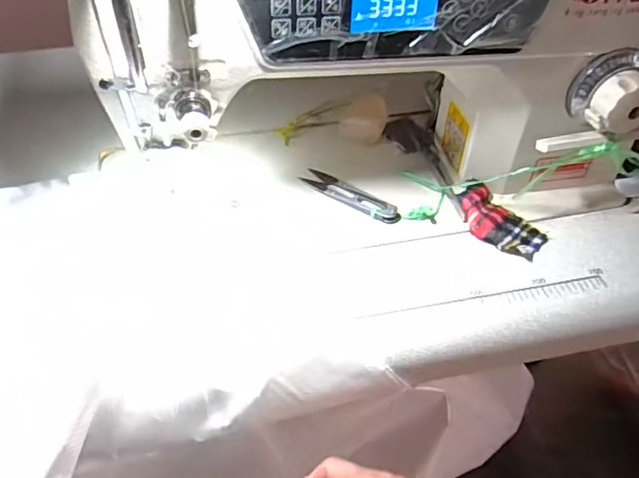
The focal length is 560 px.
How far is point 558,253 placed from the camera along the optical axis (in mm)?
444

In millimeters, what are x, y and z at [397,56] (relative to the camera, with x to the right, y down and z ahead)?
(52, -122, 375)

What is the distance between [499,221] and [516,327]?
99mm

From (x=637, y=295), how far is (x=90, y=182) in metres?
0.431

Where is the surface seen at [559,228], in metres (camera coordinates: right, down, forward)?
(0.197, -0.008, 0.460)

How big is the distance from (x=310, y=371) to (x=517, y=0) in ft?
0.907

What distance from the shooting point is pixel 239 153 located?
0.524 meters

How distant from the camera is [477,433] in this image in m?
0.544

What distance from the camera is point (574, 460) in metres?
0.939

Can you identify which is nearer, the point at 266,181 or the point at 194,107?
the point at 194,107

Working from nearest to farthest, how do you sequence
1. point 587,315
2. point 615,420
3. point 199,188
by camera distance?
1. point 587,315
2. point 199,188
3. point 615,420

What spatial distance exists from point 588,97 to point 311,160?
0.234 metres

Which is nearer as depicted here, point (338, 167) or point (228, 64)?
point (228, 64)

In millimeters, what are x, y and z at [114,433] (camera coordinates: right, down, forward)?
(-128, 122, 351)

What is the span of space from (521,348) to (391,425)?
0.545 ft

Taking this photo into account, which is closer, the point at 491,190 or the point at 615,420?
the point at 491,190

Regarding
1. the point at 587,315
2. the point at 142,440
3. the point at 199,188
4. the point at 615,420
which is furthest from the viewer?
the point at 615,420

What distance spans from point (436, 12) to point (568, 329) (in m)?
0.241

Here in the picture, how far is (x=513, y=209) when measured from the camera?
0.479m

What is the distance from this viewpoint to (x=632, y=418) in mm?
928

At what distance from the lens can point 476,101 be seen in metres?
0.449

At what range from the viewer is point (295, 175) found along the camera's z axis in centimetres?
50.6

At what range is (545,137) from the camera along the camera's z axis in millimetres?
442
